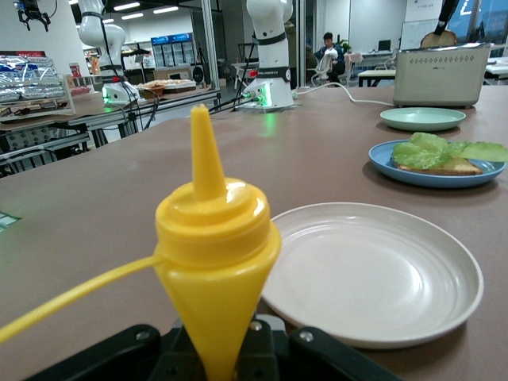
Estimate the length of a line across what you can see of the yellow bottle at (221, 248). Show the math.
Real size ~ 4.0 cm
Opposite edges: (156, 225), (271, 266)
Size in the image = sqrt((271 - 156)**2 + (266 - 225)**2) = 122 px
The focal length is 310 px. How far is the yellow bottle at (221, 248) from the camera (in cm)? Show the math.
Depth = focal length * real size / size in the image = 310 * 4.0 / 122 = 10.2 cm
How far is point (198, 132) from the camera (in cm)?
9.3
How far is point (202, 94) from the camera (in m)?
2.012
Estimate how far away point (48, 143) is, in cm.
130.7
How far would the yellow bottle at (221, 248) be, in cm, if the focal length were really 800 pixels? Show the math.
Depth = focal length * real size / size in the image = 800 * 4.0 / 122 = 26.2 cm
